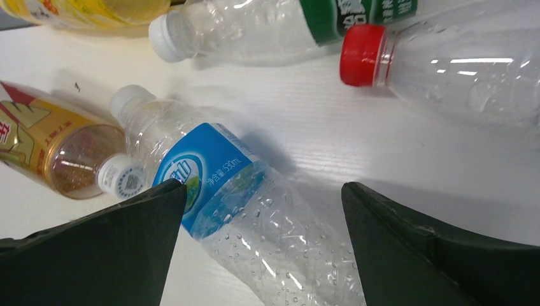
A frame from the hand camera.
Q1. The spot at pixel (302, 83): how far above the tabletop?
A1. around 0 mm

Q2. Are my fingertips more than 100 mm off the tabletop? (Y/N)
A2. N

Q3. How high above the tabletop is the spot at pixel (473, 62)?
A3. around 32 mm

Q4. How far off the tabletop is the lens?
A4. around 184 mm

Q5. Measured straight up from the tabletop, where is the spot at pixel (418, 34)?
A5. around 38 mm

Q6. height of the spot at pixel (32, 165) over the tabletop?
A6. around 63 mm

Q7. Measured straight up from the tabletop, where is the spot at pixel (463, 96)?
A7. around 20 mm

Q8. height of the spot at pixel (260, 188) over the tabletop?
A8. around 40 mm

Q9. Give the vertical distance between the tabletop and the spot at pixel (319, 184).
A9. around 0 mm

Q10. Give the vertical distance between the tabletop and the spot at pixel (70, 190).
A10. around 48 mm

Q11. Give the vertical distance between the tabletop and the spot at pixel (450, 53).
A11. around 34 mm

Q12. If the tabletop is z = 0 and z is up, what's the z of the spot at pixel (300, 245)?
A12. around 24 mm

